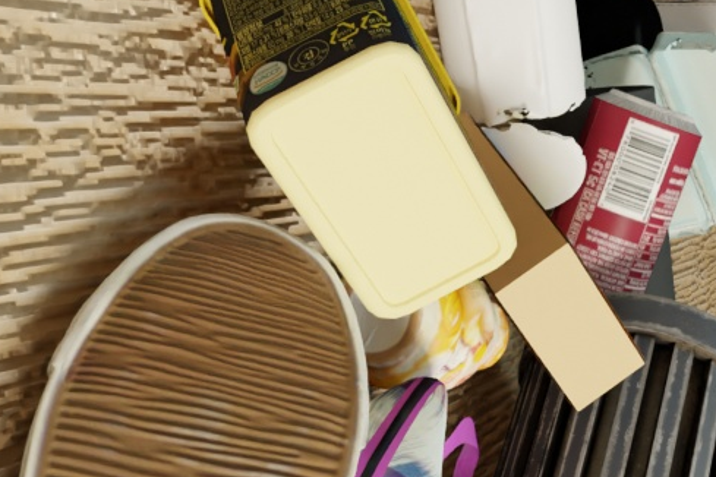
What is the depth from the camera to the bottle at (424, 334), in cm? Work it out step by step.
Edge pixels: (360, 332), (509, 332)
Actual span across the line of sight ≈ 6.9 cm
Span in the image = 509 - 360 = 149 px
Focal length ≈ 1340 px
Distance = focal length · actual span / span in the image = 1340 · 6.9 / 149 = 62.1 cm
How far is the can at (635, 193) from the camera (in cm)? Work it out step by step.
Edge pixels: (659, 106), (599, 287)
Actual span across the line of sight ≈ 10.5 cm
Span in the image = √((659 - 599)² + (287 - 106)²) = 191 px
Distance = focal length · actual span / span in the image = 1340 · 10.5 / 191 = 73.7 cm
